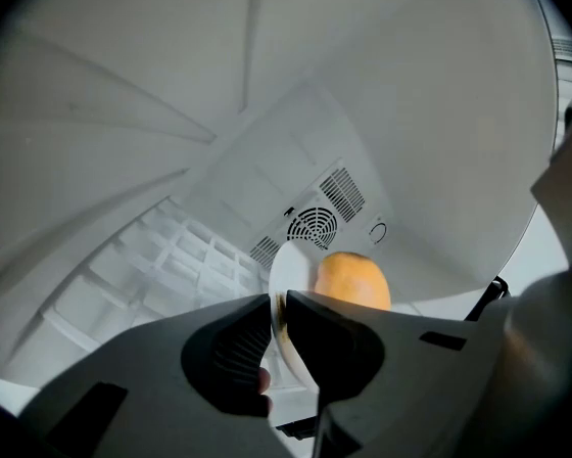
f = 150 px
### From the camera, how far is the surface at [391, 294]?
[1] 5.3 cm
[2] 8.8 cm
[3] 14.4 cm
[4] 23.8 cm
[4] 23.8 cm

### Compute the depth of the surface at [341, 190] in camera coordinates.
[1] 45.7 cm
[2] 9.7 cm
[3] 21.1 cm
[3] 21.1 cm

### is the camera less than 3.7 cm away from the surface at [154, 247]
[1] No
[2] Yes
[1] No

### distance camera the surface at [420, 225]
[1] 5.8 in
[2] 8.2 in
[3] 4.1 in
[2] 8.2 in

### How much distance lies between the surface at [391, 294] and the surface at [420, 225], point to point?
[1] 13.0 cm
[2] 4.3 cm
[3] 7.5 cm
[1] 13.0 cm

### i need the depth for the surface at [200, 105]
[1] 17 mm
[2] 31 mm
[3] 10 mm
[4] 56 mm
[4] 56 mm

